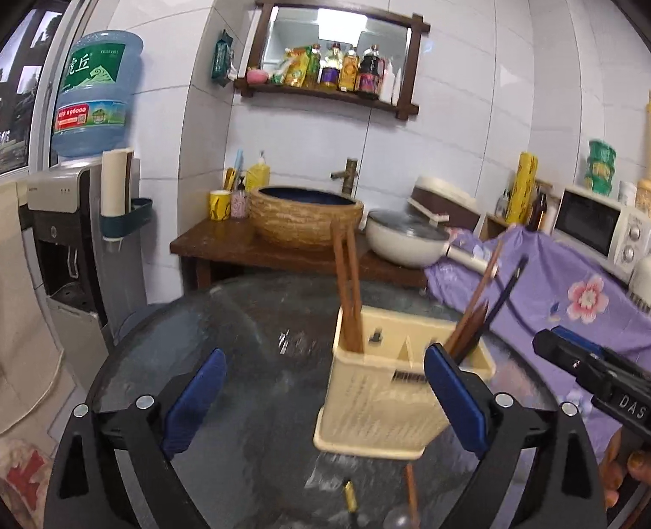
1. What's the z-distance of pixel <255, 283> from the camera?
22.4 inches.
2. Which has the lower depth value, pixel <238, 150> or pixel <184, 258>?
Pixel <184, 258>.
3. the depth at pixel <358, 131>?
39.7 inches.
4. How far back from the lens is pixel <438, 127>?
39.2 inches.
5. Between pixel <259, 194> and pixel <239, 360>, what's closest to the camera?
Pixel <239, 360>.
